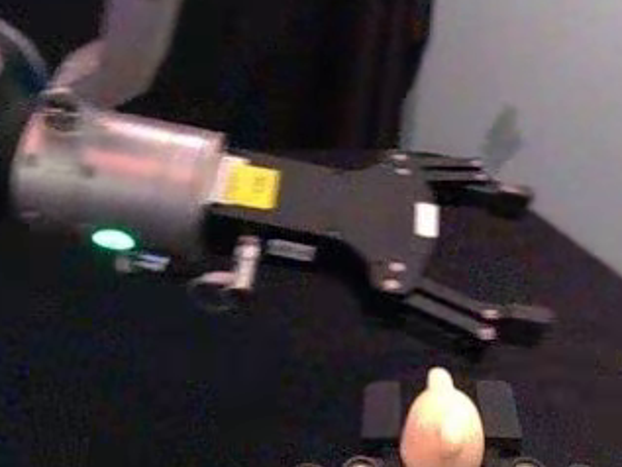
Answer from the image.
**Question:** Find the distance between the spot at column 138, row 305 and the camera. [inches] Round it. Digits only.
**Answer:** 20

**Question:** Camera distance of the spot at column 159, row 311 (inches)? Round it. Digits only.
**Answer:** 20

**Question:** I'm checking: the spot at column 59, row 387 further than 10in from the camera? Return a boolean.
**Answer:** true

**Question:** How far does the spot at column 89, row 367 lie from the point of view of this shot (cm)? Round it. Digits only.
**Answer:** 44

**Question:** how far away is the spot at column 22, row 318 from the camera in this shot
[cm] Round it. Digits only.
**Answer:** 48

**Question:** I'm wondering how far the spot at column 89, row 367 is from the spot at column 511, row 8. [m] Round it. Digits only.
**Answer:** 0.54

